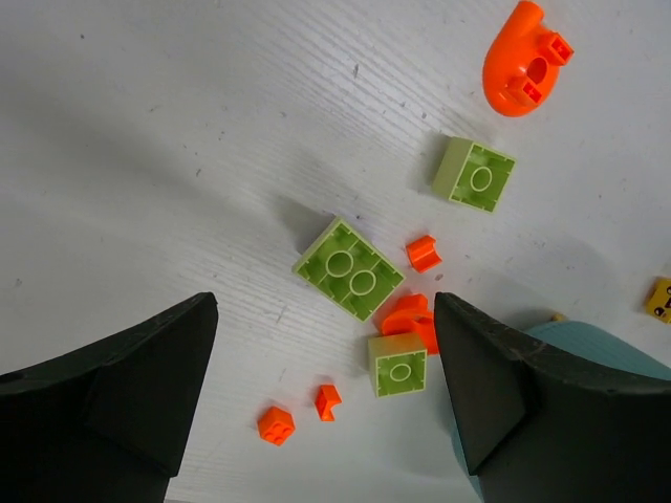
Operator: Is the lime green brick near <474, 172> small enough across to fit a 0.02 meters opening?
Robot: no
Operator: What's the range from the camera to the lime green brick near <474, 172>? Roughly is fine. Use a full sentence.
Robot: From where the picture was taken, the lime green brick near <474, 172> is about 0.21 meters away.
